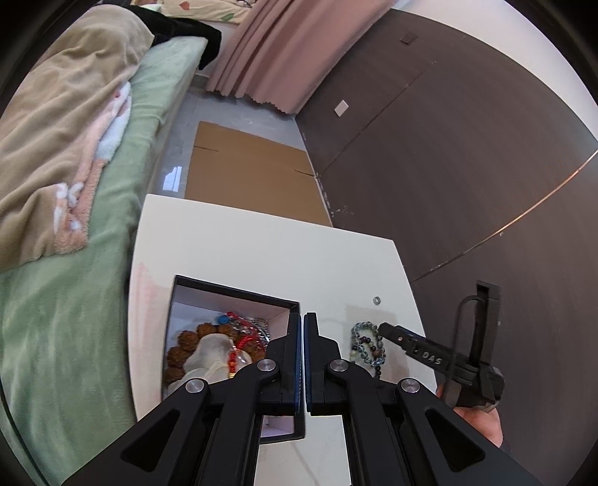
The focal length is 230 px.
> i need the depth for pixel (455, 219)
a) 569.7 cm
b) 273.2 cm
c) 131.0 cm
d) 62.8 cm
d)
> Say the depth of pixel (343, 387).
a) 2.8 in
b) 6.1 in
a)
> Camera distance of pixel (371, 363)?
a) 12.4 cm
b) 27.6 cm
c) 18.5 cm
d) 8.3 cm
b)
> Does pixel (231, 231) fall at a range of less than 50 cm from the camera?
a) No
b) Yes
b)
